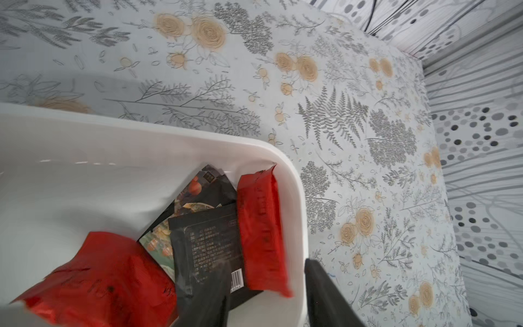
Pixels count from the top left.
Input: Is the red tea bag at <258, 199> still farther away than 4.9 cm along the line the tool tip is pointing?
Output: Yes.
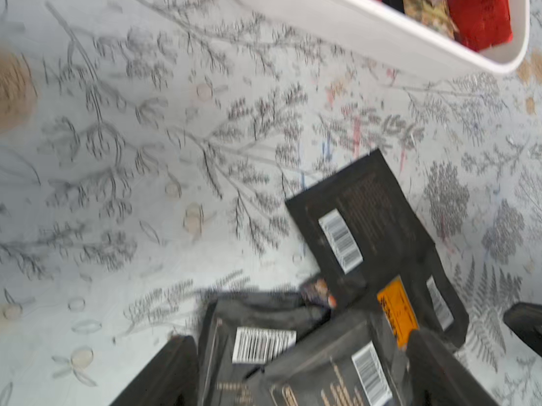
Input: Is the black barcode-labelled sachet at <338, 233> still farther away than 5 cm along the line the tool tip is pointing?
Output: Yes.
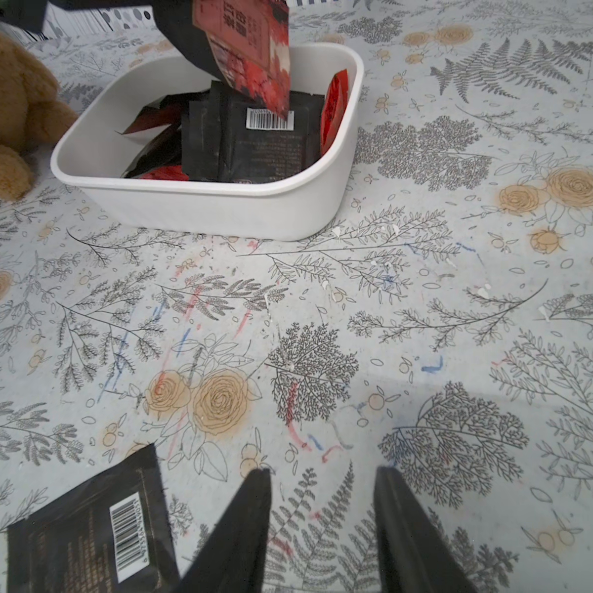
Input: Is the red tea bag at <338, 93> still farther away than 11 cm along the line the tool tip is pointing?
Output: Yes.
